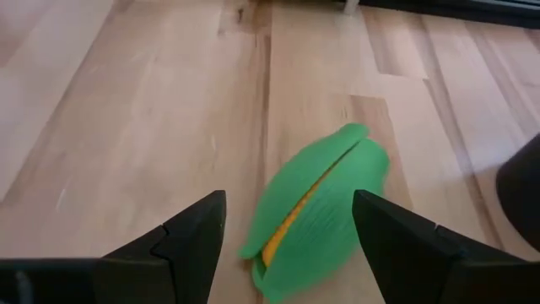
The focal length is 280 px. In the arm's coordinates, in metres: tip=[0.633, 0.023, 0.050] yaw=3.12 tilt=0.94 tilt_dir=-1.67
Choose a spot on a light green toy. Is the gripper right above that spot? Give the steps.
Light green toy: pixel (302, 243)
Going straight down, the gripper lands at: (286, 218)
Error right in the picture ~ 0.007 m
Error up in the picture ~ -0.009 m
Picture right, in the arm's axes = (cos(yaw), sin(yaw)) = (cos(3.12), sin(3.12)) = (-1.000, 0.022)
Picture up, in the arm's axes = (-sin(yaw), cos(yaw)) = (-0.022, -1.000)
Move = error right * picture right + error up * picture up = 0.007 * (-1.000, 0.022) + (-0.009) * (-0.022, -1.000) = (-0.007, 0.009) m
Target = tip + move = (0.633, 0.023) + (-0.007, 0.009) = (0.626, 0.032) m
Distance to move = sqrt((-0.007)**2 + 0.009**2) = 0.011 m
Lined up (within 0.02 m)? 0.011 < 0.02, so yes
